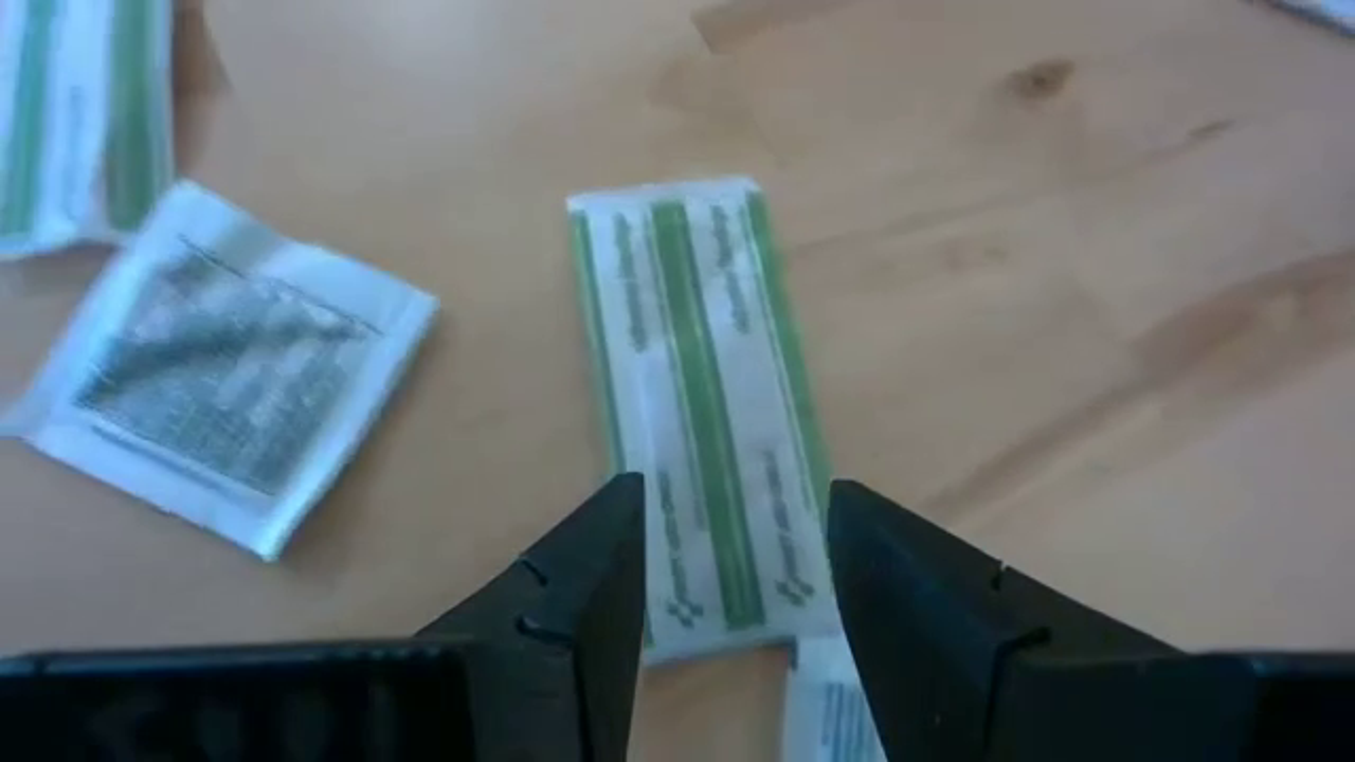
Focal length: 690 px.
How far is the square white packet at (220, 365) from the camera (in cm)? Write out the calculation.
Real span ≈ 5.8 cm
Opposite edges: (87, 298), (366, 438)
Span in the image = √((366 − 87)² + (438 − 298)²) = 312 px
Distance = focal length × real span ÷ span in the image = 690 × 5.8 ÷ 312 = 12.8 cm
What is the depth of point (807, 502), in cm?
12.8
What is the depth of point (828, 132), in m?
0.149
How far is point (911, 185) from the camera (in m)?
0.147
